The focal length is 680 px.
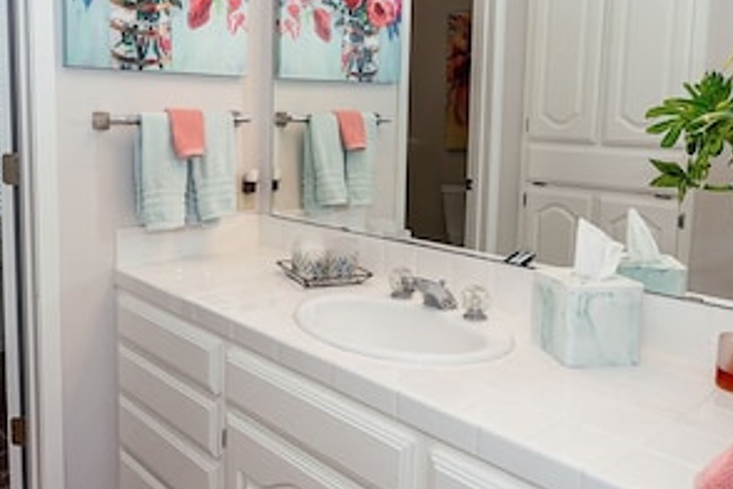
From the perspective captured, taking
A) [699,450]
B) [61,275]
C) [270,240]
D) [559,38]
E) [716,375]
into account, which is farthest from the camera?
[270,240]

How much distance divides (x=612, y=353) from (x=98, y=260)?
1.39 metres

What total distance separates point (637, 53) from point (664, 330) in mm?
563

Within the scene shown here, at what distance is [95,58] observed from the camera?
179cm

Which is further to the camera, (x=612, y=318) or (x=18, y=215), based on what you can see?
(x=18, y=215)

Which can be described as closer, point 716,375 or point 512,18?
point 716,375

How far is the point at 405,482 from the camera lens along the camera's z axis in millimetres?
1198

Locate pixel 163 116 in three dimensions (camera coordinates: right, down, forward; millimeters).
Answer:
(-611, -385, 1924)

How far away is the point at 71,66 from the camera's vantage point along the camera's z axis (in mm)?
1758

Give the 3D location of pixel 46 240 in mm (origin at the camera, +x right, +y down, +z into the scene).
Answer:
(-902, -12, 1796)

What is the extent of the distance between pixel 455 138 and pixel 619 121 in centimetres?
45

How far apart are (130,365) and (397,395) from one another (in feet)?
3.41

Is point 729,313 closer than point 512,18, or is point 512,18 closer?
point 729,313

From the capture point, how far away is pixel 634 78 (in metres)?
1.46

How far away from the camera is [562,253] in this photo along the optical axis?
1629 millimetres

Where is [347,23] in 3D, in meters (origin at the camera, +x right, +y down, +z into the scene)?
(-0.07, -0.69, 2.05)

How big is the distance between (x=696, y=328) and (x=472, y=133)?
68 centimetres

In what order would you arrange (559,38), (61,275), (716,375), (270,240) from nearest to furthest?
(716,375) < (559,38) < (61,275) < (270,240)

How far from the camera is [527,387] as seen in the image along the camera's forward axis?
1.25 meters

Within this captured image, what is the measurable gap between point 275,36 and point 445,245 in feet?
2.99

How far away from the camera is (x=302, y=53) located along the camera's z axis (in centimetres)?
213

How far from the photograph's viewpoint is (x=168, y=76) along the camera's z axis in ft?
6.55

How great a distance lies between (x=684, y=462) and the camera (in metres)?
1.03
